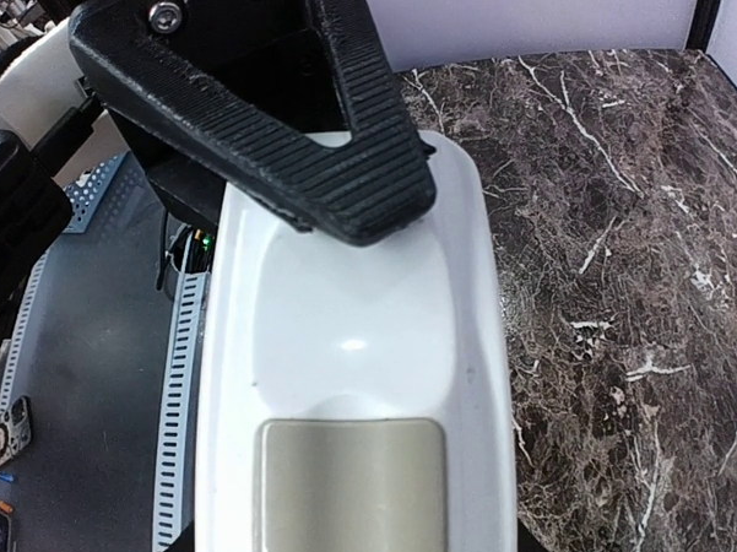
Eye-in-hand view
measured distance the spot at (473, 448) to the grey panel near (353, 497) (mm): 18
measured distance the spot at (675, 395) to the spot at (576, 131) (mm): 325
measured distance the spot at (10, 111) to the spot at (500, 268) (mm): 395
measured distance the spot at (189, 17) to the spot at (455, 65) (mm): 579
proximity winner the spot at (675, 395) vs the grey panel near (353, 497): grey panel near (353, 497)
